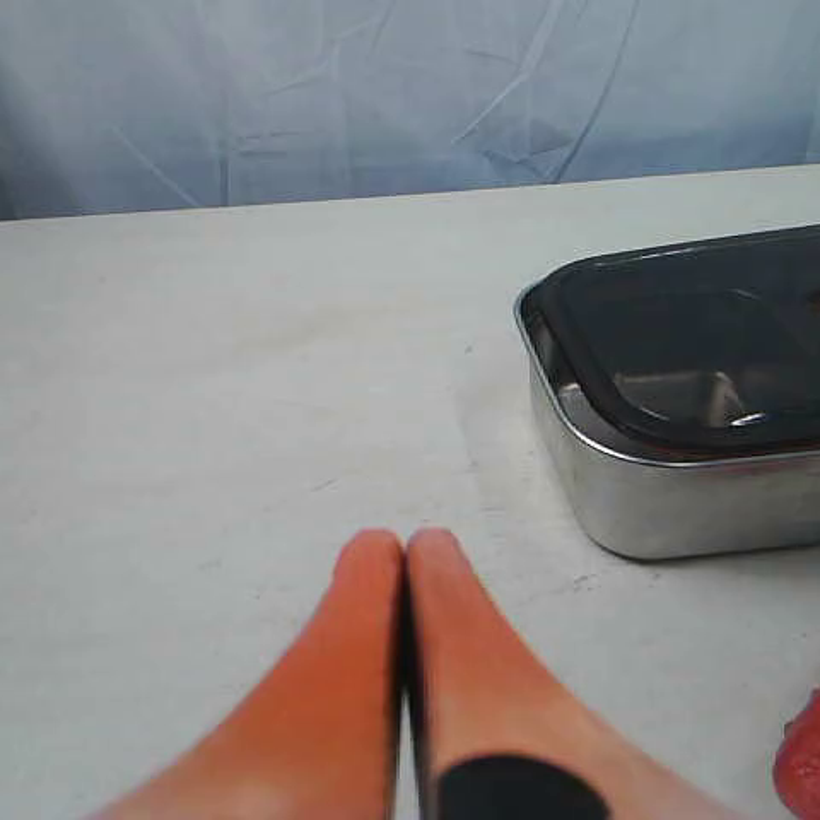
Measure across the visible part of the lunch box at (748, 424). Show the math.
True span ≈ 14.2 cm
Edge pixels: (725, 238), (764, 547)
Span in the image = √((764 − 725)² + (547 − 238)²) = 311 px
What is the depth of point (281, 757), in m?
0.066
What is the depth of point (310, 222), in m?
0.645
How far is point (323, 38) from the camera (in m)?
0.677
